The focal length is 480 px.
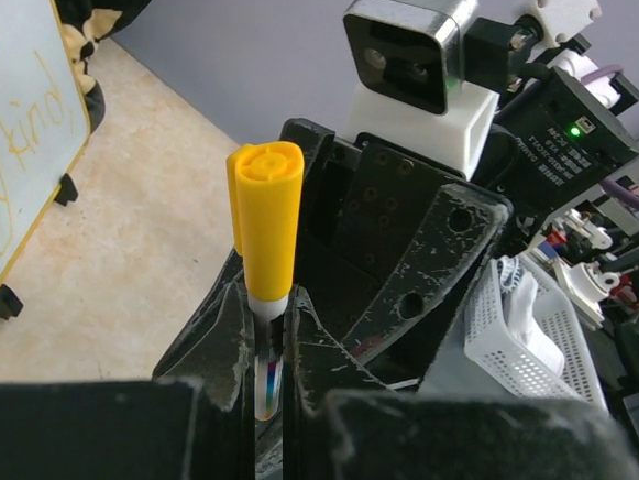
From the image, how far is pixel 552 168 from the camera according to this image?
226 mm

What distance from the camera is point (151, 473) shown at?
1.28 inches

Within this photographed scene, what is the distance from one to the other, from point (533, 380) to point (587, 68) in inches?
23.71

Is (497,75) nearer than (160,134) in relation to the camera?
Yes

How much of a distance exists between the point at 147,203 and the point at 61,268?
0.510 ft

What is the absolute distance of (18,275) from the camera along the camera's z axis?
1.363ft

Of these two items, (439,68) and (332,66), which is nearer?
(439,68)

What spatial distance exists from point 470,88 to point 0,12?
385 mm

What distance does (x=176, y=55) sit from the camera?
30.66 inches

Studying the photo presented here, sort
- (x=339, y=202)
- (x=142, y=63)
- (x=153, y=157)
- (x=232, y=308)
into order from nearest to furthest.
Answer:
(x=232, y=308) → (x=339, y=202) → (x=153, y=157) → (x=142, y=63)

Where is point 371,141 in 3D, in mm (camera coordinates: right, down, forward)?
(21, -42, 204)

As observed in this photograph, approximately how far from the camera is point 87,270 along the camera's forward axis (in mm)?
469

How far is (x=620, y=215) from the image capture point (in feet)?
3.079

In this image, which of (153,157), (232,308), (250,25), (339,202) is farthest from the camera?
(250,25)

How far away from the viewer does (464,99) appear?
18.3cm

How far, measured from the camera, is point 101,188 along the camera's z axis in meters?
0.542

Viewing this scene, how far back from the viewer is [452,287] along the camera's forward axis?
17.6 cm

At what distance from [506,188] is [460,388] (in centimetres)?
63.4

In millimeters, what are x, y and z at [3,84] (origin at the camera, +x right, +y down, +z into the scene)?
(-263, -130, 368)

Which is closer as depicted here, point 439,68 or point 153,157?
point 439,68

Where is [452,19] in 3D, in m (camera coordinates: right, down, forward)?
(0.042, -0.071, 0.155)

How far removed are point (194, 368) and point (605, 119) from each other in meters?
0.214
